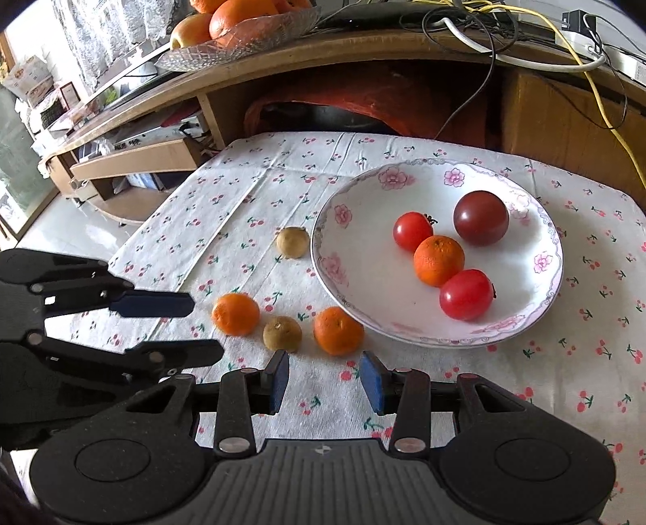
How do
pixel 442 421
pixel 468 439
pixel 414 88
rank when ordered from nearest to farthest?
pixel 468 439 → pixel 442 421 → pixel 414 88

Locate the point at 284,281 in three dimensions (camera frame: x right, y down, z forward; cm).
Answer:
(-3.2, -0.2, 23.4)

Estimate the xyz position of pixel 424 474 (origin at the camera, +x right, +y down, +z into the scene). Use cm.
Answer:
(1.8, 3.5, 4.5)

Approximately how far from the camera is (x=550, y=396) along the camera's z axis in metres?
0.134

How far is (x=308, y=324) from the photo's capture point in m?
0.207

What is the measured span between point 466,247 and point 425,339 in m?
0.101

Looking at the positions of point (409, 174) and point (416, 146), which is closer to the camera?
point (409, 174)

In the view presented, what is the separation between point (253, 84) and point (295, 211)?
0.284 meters

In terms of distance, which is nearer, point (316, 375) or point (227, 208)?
point (316, 375)

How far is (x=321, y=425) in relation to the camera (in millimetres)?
163

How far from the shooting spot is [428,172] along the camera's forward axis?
0.247 meters

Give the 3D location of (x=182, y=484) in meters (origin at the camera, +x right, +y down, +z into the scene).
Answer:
(-0.025, 0.036, 0.040)

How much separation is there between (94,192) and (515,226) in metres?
1.211

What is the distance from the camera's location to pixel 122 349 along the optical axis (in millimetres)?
216

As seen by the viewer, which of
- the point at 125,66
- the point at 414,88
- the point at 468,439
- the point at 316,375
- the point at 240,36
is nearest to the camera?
the point at 468,439

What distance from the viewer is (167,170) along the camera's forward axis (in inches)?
16.68

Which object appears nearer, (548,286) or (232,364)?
(548,286)

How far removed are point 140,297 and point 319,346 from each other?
118 millimetres

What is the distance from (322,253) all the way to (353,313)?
0.057 metres

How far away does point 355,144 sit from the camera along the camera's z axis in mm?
324

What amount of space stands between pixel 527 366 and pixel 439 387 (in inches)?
4.43

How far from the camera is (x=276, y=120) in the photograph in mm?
403

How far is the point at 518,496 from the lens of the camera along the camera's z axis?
0.034 meters
